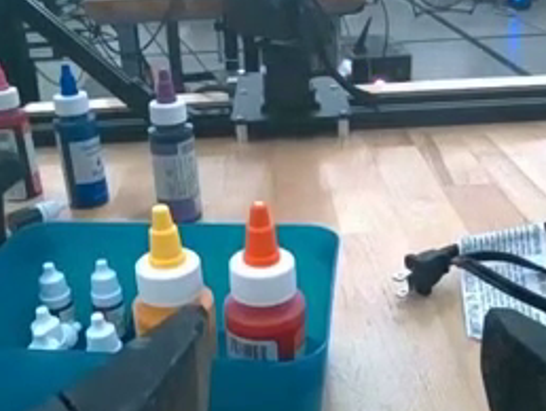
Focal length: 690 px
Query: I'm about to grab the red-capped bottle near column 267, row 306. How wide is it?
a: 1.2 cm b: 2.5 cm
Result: b
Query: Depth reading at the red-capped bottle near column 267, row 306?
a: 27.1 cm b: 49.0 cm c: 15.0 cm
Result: a
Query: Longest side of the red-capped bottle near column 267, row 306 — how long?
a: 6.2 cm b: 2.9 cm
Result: a
